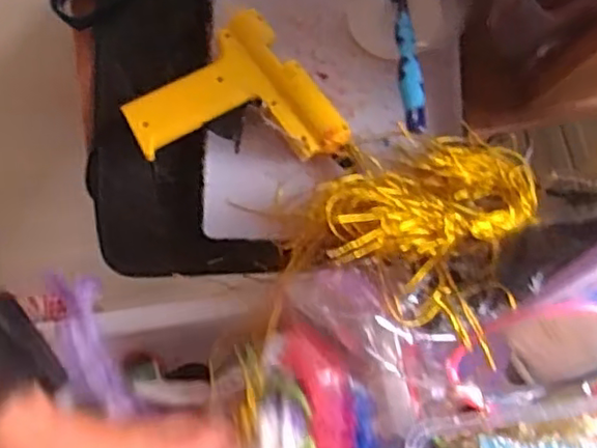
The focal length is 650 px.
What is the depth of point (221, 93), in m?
0.439
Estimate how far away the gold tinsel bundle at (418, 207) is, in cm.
42.1
